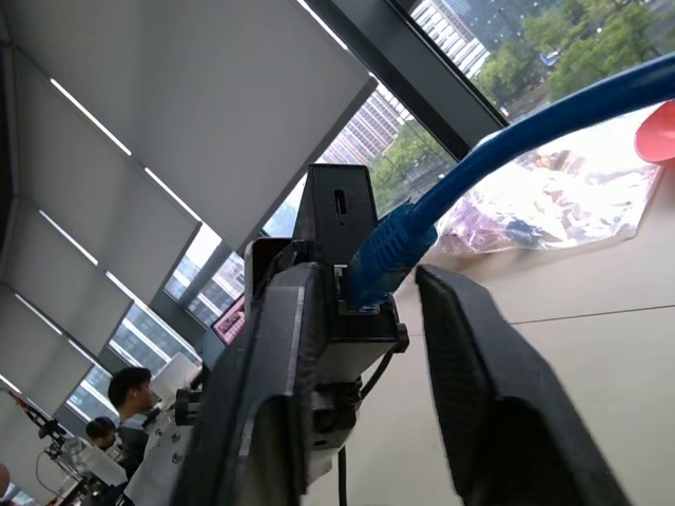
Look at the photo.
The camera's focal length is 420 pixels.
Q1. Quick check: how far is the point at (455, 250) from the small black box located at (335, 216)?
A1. My estimate is 441 millimetres.

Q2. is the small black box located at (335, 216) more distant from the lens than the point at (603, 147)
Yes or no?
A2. No.

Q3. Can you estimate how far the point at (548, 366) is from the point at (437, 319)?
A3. ~22 millimetres

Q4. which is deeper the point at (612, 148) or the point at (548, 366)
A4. The point at (612, 148) is the farther one.

